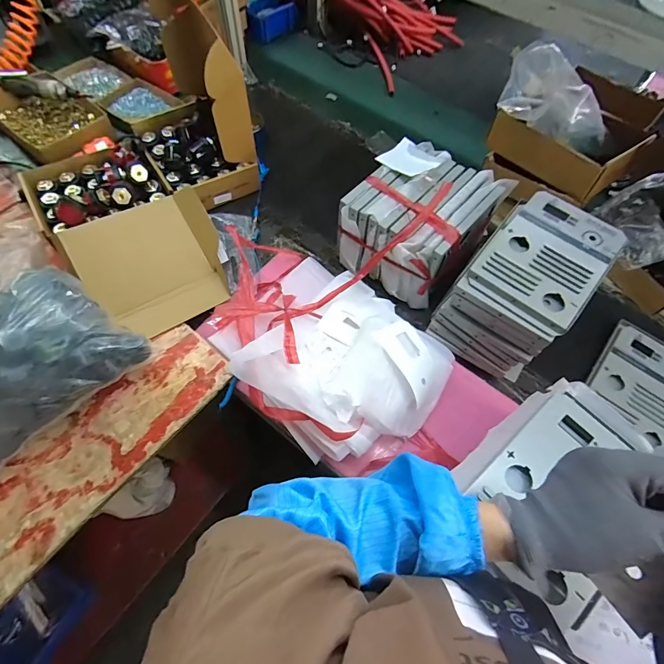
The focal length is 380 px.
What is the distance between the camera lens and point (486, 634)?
0.691 feet

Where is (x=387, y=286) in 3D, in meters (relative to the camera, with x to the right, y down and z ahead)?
(0.108, -0.089, 0.750)

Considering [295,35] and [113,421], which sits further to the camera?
[295,35]

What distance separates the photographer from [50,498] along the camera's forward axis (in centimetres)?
57.4

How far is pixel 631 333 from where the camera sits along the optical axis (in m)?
0.733

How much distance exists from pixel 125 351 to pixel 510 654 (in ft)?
1.933

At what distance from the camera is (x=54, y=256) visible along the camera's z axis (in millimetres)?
753

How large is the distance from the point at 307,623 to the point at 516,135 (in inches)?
34.53

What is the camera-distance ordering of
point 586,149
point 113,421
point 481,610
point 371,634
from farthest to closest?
point 586,149 > point 113,421 > point 481,610 > point 371,634

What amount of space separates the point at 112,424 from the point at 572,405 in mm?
679

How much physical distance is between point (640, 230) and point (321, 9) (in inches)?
44.22

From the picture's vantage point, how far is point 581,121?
77.4 centimetres

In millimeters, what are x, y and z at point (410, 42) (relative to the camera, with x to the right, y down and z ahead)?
(243, -899, 1192)

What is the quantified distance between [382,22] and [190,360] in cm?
119.3

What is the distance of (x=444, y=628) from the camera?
0.208 metres

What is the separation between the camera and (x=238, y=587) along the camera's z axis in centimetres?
19.6

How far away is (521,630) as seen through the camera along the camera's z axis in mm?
222

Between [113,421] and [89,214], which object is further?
[89,214]

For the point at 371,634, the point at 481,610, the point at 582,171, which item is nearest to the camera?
the point at 371,634

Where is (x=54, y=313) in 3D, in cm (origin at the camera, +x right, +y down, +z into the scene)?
(-41.1, -2.8, 57.0)

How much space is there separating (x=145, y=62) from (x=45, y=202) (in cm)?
48.1

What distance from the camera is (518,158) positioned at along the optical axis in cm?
79.0

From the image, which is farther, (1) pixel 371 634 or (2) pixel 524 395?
(2) pixel 524 395
